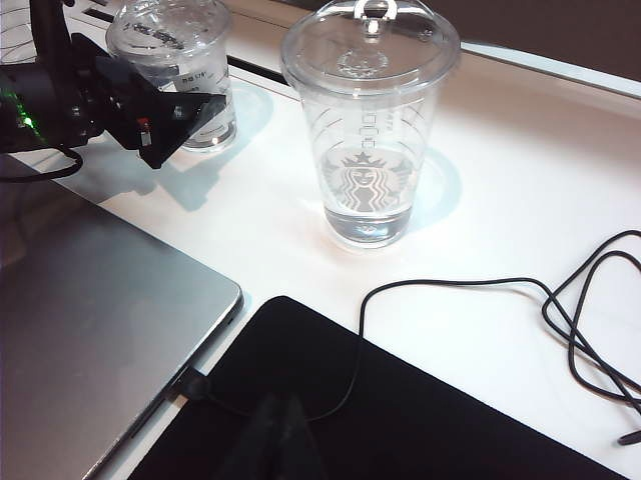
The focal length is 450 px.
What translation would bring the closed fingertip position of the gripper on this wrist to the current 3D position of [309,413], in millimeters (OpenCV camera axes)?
(-1, 64, 168)

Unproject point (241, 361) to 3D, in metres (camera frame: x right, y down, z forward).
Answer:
(-0.053, 0.077, 0.286)

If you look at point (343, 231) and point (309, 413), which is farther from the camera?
point (343, 231)

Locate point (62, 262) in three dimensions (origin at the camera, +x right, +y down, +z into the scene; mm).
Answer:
(-188, 17, 326)

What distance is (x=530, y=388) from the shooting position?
27.0cm

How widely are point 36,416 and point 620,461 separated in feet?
1.060

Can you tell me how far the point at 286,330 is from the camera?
0.973ft

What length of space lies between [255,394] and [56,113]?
0.224 meters

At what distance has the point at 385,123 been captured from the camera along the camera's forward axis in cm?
23.8

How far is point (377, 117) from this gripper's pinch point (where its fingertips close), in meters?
0.174

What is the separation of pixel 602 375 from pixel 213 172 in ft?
1.070

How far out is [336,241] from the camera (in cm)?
34.7

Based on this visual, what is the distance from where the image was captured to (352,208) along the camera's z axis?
30.1 centimetres

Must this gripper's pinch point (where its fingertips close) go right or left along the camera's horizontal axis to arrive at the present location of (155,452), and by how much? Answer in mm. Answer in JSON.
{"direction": "left", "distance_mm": 87}

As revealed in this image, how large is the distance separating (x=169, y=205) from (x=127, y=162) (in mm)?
76

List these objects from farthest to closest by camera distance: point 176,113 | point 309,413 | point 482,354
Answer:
point 176,113 → point 482,354 → point 309,413

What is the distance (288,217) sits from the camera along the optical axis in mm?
365

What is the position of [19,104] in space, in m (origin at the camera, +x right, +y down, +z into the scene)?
(-0.194, -0.085, 0.288)

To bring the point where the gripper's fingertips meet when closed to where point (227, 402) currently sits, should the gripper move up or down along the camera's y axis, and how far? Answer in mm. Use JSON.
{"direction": "down", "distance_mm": 60}

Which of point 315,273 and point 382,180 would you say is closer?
point 382,180

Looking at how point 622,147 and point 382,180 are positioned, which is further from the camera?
point 622,147

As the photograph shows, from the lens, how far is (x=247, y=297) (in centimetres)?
32.2

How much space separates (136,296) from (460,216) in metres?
0.242

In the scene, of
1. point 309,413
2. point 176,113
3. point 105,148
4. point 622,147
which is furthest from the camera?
point 105,148

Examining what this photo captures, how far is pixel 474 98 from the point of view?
44.2 centimetres

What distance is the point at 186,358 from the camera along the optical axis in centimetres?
27.5

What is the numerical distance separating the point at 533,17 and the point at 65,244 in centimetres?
43.7
